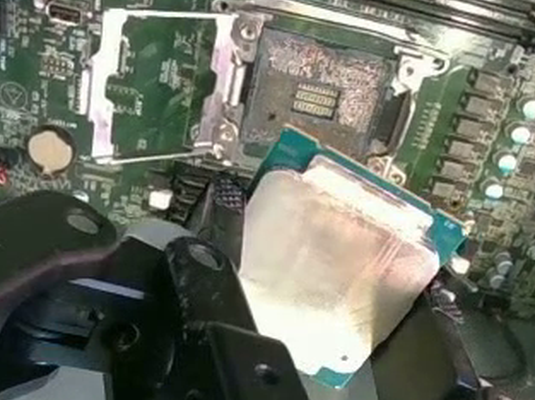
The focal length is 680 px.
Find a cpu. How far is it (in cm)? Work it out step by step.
Position in the image: (332, 262)
Opposite edges: (245, 215), (406, 312)
Size in pixels = √((406 − 245)² + (312 − 215)²) = 188 px
Actual size ≈ 3.9 cm
Distance = focal length × actual size ÷ size in pixels = 680 × 3.9 ÷ 188 = 14.1 cm
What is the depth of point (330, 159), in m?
0.141
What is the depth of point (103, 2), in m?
0.279
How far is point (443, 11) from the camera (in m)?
0.276
